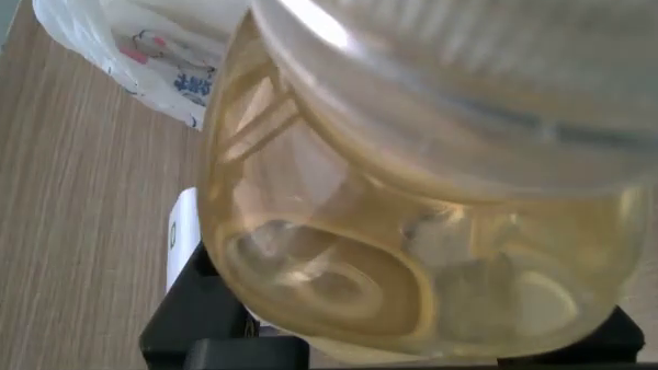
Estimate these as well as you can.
> So how far away from us is the point at column 70, row 166 in this picture, in millimetres? Roughly is fine.
271 millimeters
> how far between the point at column 59, row 280 and the point at column 65, row 180
Give it in millimetres. Roughly is fine.
76 millimeters
> Which object lies further away from the lens, the point at column 72, row 100 or the point at column 60, row 296?
the point at column 72, row 100
> What's the distance between the point at column 70, row 166 and the point at column 72, row 100, in millimetres? Roughly is fine.
64 millimeters
> How far off is the point at column 68, row 357 from whoever took this picture, in millimetres? Roughly is fine.
218 millimeters
> From where this photo was taken, how far away is the point at column 15, row 30, in millimetres? Roughly is fine.
303 millimeters
> Quick one: depth of the point at column 59, row 280, in millimetres? Roughly is fine.
234 millimeters
